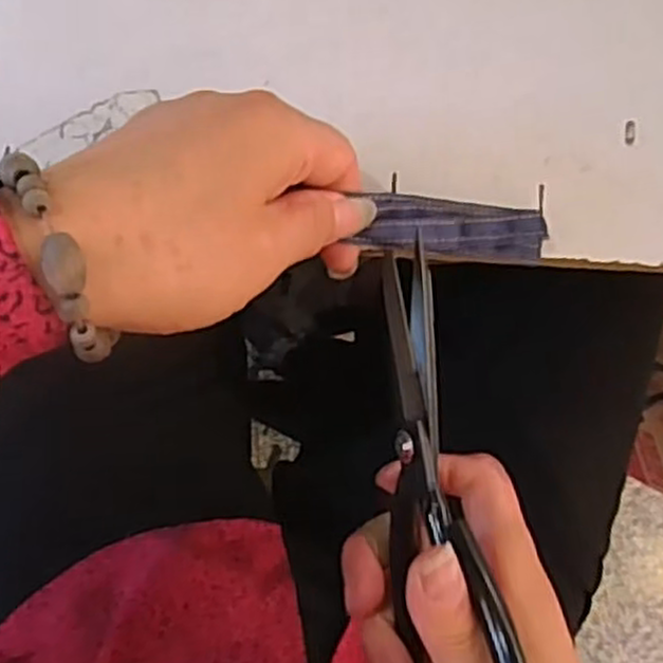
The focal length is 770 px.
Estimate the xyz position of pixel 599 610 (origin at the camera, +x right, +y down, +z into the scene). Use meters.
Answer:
(0.364, 0.376, 1.148)

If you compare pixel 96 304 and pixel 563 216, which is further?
pixel 563 216

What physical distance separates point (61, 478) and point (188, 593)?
15.1 cm

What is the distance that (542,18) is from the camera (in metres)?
0.29

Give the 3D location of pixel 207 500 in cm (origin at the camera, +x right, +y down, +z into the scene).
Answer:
(-9.7, 12.9, 61.9)

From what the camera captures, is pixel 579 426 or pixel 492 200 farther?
pixel 579 426

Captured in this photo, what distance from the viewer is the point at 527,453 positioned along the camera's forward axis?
569 millimetres

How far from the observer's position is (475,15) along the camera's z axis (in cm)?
29.1

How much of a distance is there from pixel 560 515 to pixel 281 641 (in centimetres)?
22.2

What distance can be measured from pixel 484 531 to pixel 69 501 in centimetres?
34.8

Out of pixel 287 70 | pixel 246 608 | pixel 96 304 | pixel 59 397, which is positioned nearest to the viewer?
pixel 96 304

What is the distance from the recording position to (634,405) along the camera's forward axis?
1.876 ft

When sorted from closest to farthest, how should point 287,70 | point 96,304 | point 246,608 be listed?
point 96,304 → point 287,70 → point 246,608

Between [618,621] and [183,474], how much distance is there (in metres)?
0.79

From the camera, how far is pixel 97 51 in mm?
275

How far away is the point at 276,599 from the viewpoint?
460mm

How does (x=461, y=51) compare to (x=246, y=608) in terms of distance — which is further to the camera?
(x=246, y=608)

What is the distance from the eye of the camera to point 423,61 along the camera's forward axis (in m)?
0.29

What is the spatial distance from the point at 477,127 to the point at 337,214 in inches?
2.99

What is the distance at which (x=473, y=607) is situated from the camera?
24.9 centimetres

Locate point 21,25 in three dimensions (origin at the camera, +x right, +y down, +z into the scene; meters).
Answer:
(-0.116, -0.114, 0.271)

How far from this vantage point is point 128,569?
0.46 metres

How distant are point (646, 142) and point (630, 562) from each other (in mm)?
975
